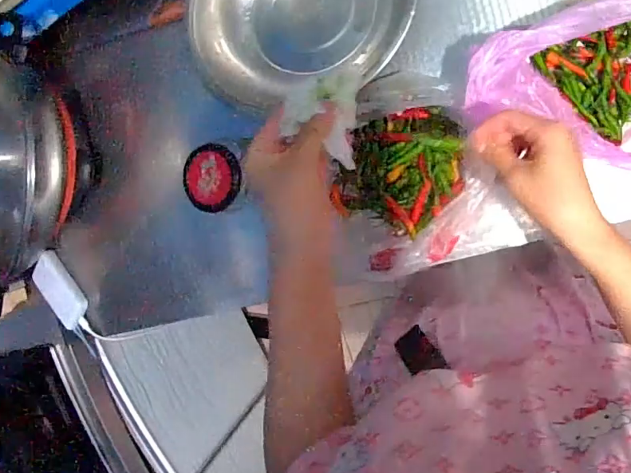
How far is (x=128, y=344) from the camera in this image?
1.00m

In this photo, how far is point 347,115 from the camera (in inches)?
13.55

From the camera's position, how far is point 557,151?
1.026 feet

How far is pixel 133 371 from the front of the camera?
0.98 meters

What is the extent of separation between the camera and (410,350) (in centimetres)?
44.4

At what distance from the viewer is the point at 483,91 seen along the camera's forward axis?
41.3 centimetres

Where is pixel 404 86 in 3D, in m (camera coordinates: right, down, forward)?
(0.093, -0.168, 0.523)

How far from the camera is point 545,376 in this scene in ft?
1.03

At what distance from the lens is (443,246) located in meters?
0.52

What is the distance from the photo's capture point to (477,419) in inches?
11.82

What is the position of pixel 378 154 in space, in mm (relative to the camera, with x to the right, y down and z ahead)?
(69, -91, 541)

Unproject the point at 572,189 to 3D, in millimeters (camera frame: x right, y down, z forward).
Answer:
(185, -35, 319)
